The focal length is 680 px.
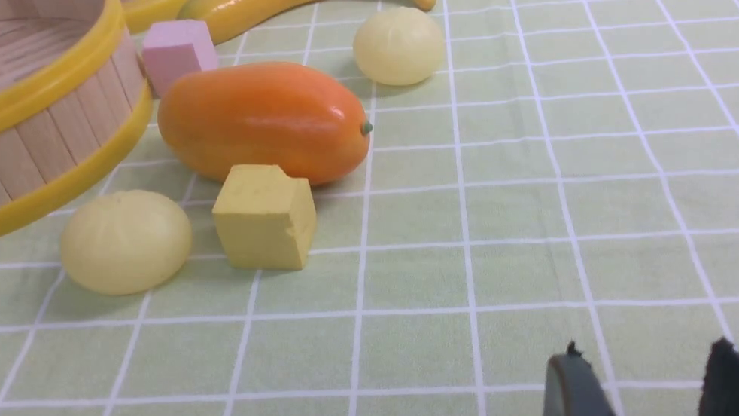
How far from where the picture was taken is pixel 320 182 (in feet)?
1.127

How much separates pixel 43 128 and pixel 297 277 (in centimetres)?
15.5

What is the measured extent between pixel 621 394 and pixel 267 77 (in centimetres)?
20.9

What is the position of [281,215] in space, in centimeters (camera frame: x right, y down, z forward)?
(-3.8, 0.3, 29.3)

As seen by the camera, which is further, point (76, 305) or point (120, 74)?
point (120, 74)

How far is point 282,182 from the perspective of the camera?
30.7 centimetres

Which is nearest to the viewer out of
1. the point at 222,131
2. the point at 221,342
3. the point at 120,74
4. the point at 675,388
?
the point at 675,388

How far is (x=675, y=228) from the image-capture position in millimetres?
308

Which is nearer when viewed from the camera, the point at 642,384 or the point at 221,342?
the point at 642,384

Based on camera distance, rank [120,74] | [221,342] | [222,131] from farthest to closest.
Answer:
[120,74], [222,131], [221,342]

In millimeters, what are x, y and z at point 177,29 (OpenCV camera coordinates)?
(-119, -111, 434)

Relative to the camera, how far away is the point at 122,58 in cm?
39.5

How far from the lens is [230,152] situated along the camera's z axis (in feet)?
1.103

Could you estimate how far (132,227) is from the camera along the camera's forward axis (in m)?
0.300

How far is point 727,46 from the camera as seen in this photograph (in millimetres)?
415

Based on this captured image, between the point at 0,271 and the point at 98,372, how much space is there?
97 millimetres

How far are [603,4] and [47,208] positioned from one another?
14.68 inches

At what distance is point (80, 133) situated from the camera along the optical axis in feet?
1.212

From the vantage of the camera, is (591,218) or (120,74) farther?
(120,74)

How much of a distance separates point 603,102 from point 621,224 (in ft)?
0.332

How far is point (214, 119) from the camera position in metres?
0.332

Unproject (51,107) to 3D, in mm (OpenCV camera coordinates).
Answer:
(-160, -50, 350)

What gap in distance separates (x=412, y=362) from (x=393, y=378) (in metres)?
0.010
